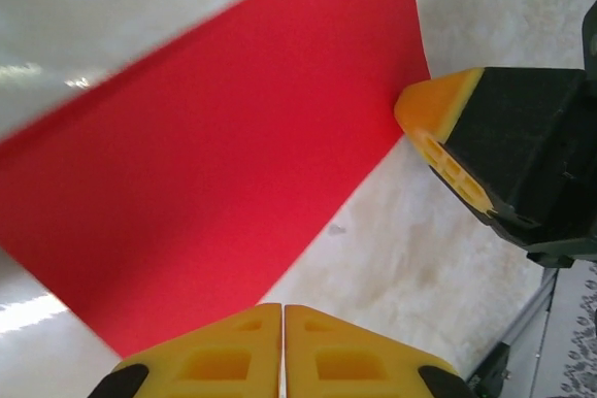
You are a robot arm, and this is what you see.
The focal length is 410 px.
Aiming the tool tip at the red sheet near (160, 198) without moving forward requires 3.7 cm left and 1.2 cm up.
The red sheet near (160, 198) lies ahead of the gripper tips, along the gripper axis, by 3.7 cm.
